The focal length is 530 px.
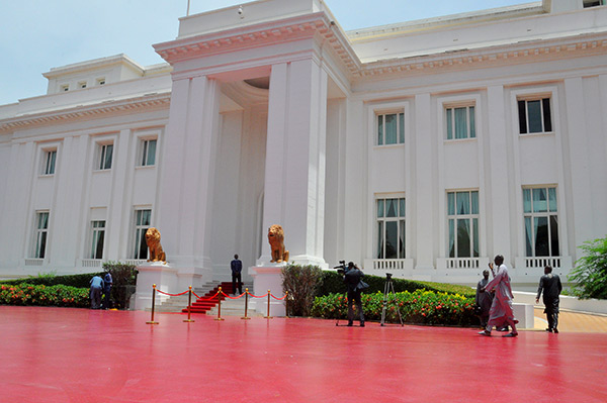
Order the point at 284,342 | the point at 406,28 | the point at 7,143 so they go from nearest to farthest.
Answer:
the point at 284,342, the point at 406,28, the point at 7,143

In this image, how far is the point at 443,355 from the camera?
7.91 meters

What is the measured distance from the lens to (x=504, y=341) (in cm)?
1017

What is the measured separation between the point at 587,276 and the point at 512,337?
9.66 m

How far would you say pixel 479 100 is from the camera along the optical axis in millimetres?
22391

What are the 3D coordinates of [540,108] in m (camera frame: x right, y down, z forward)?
(9.89, -3.88, 22.02)

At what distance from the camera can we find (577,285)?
18.6 m

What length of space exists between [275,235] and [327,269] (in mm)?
2213

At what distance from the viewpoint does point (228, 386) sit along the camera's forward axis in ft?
16.7

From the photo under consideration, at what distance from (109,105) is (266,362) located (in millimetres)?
25443

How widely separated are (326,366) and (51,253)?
1055 inches

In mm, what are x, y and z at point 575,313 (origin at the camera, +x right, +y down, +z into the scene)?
(8868, 3666, 17250)

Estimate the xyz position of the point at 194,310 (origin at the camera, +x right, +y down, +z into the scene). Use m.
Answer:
(-3.67, 3.69, 17.84)

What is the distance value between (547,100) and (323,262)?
11700mm

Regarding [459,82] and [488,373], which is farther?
[459,82]

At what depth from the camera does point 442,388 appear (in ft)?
17.0

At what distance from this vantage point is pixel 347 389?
5.05 meters

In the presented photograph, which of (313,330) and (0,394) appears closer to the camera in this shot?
(0,394)

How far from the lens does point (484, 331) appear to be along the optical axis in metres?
11.5

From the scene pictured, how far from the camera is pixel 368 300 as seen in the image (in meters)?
16.0

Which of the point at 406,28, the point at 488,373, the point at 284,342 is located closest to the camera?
the point at 488,373

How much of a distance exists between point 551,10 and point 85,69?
30197 mm

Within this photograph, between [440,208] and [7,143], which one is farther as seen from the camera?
[7,143]
